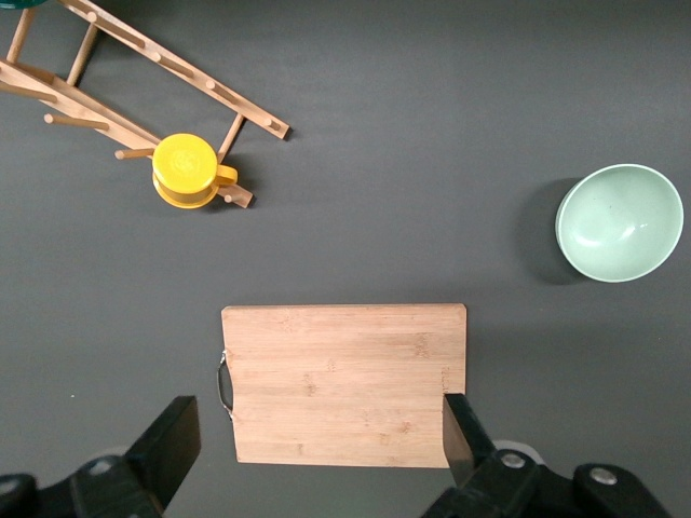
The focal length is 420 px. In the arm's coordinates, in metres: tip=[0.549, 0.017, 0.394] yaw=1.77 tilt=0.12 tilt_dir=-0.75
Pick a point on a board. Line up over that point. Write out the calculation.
Board: pixel (342, 382)
Spot straight below the gripper: (371, 262)
Error right in the image ≈ -0.040 m
Error up in the image ≈ -0.166 m
Image right, in the arm's axes = (cos(yaw), sin(yaw)) = (cos(1.77), sin(1.77)) = (-0.198, 0.980)
Image up, in the arm's axes = (-sin(yaw), cos(yaw)) = (-0.980, -0.198)
Move = error right × image right + error up × image up = -0.040 × (-0.198, 0.980) + (-0.166) × (-0.980, -0.198) = (0.171, -0.006) m
Target = tip + move = (0.549, 0.017) + (0.171, -0.006) = (0.720, 0.011) m
Length of the move = √(0.171² + (-0.006)²) = 0.171 m
Already lined up (within 0.02 m)? 0.171 ≥ 0.02, so no
